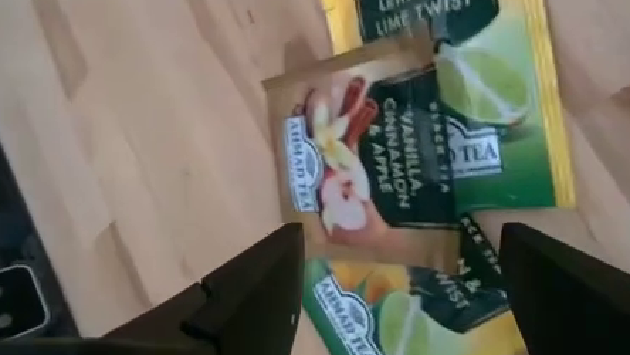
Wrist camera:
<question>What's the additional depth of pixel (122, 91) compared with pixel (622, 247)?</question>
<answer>13.6cm.</answer>
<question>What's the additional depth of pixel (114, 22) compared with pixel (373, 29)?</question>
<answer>9.9cm.</answer>
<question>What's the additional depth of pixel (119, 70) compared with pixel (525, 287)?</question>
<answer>15.3cm.</answer>
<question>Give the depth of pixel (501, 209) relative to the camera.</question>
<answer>12.4cm.</answer>
